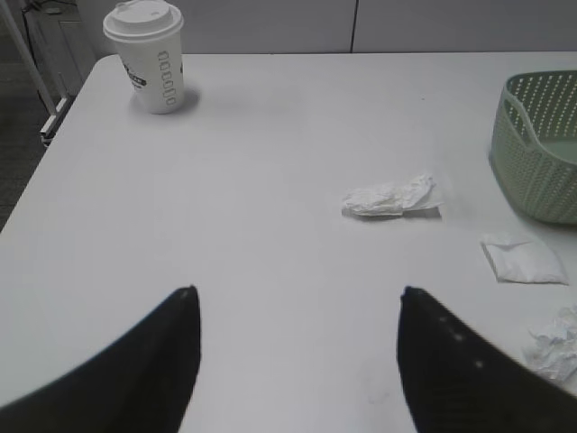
[request] Locate the white lidded paper cup with one point.
[reply] 147,57
